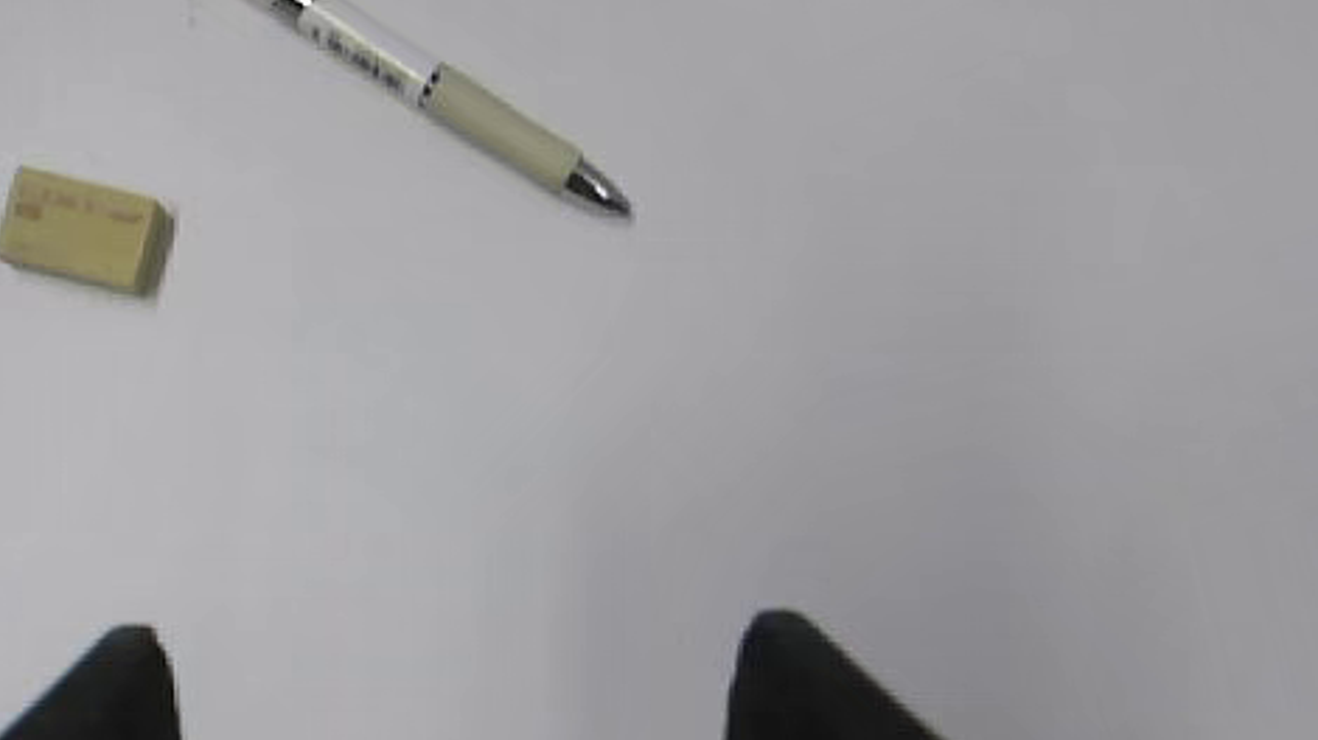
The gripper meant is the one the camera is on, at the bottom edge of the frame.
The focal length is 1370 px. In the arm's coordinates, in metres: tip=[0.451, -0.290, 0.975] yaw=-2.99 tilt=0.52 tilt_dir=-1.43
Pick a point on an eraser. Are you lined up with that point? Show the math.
Eraser: at (79, 225)
Where the gripper would land: (441, 627)
Error right in the image ≈ -0.079 m
Error up in the image ≈ 0.090 m
Image right, in the arm's axes = (cos(yaw), sin(yaw)) = (cos(-2.99), sin(-2.99)) = (-0.989, -0.151)
Image up, in the arm's axes = (-sin(yaw), cos(yaw)) = (0.151, -0.989)
Move = error right * image right + error up * image up = -0.079 * (-0.989, -0.151) + 0.090 * (0.151, -0.989) = (0.092, -0.077) m
Goal = tip + move = (0.451, -0.290) + (0.092, -0.077) = (0.543, -0.367) m
Length of the move = sqrt(0.092^2 + (-0.077)^2) = 0.120 m
Lined up (within 0.02 m)? 0.120 >= 0.02, so no
